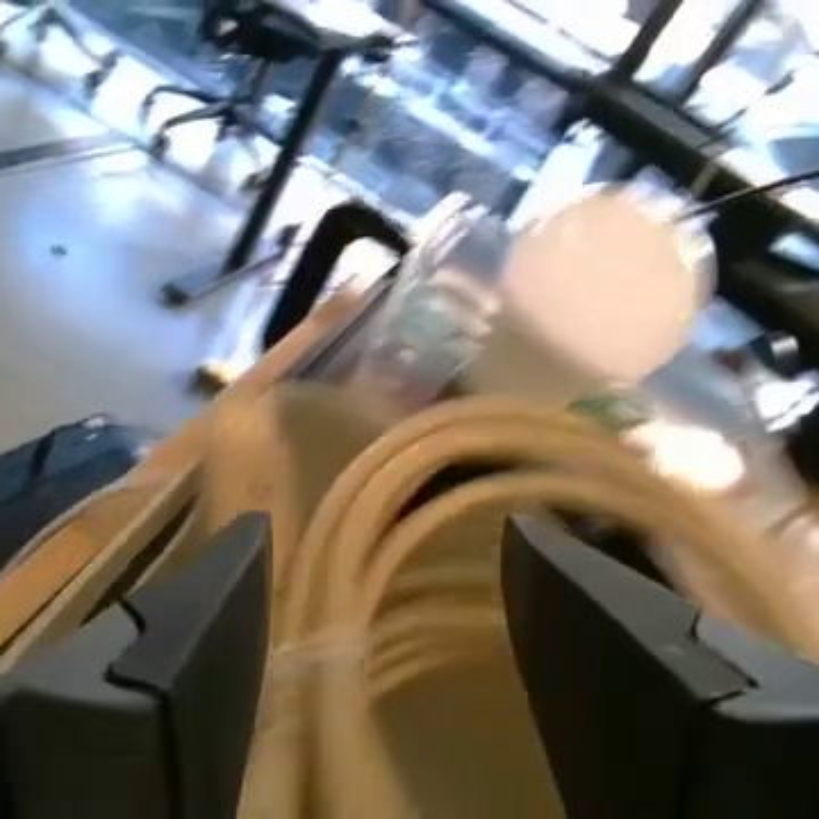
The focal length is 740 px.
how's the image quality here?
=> blurry, with an overexposed background
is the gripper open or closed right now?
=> open
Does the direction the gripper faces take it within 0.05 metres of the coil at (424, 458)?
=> yes
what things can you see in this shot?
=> gripper jaws, looped tan cable or tubing, a cardboard-coloured box, clear plastic packaging, a pale round object, black furniture legs, the floor
